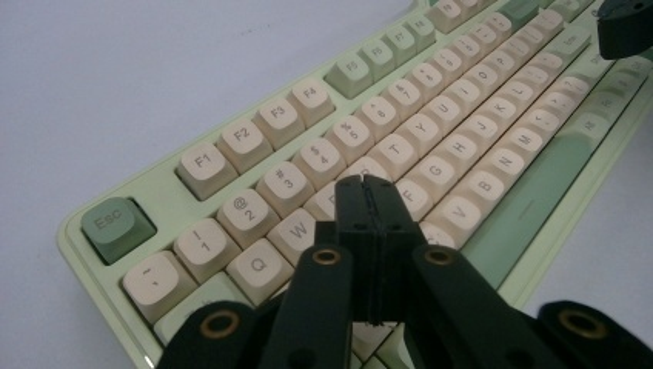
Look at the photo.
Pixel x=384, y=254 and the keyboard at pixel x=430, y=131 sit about 10 centimeters from each other.
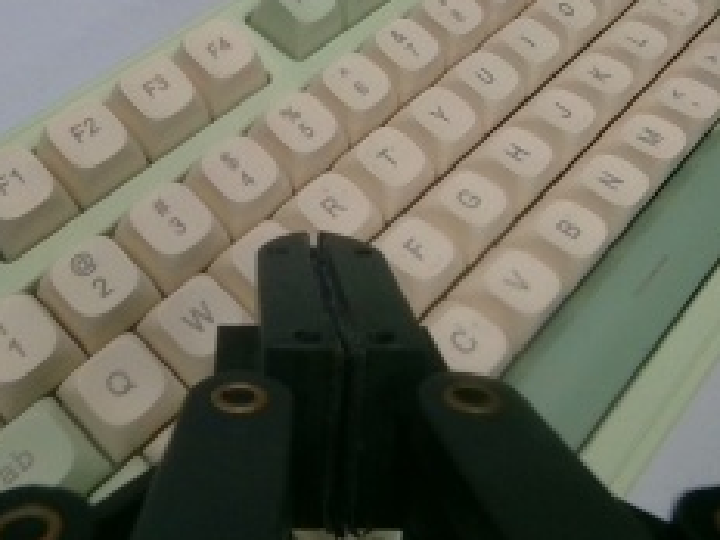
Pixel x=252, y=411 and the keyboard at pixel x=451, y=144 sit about 11 centimeters from each other.
